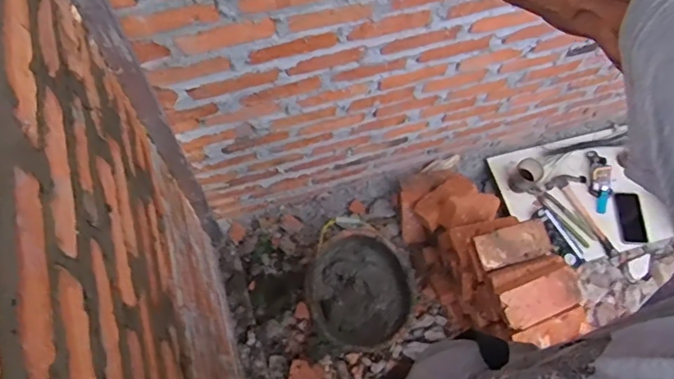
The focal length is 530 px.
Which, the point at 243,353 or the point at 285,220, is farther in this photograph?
the point at 285,220

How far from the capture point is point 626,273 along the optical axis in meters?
1.445

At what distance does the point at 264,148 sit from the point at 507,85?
0.595m

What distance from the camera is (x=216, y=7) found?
74.8 centimetres

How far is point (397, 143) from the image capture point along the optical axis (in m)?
1.341

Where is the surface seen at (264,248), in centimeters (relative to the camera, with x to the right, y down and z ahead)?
(-19.9, 16.1, 144.6)

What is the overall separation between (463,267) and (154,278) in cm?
72.8

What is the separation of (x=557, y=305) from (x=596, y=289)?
0.544m

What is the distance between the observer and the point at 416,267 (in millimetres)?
1455

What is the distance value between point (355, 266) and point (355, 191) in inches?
11.60

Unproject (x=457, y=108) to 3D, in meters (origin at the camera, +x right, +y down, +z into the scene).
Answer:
(0.289, -0.194, 1.265)

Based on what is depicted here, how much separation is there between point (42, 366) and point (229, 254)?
110.9cm

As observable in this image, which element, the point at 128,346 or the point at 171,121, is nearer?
the point at 128,346

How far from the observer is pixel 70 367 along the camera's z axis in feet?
1.160

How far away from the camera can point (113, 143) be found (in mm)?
632

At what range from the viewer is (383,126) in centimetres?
122.8

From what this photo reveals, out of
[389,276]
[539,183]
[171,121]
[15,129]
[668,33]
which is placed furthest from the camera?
[539,183]

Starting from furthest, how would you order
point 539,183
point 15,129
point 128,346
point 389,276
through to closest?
1. point 539,183
2. point 389,276
3. point 128,346
4. point 15,129

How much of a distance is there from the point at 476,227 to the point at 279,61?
579mm

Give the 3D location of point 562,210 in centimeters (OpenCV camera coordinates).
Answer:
(62.0, 5.8, 145.1)

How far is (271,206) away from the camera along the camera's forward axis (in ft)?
4.790

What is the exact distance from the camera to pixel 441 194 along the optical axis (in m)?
1.369
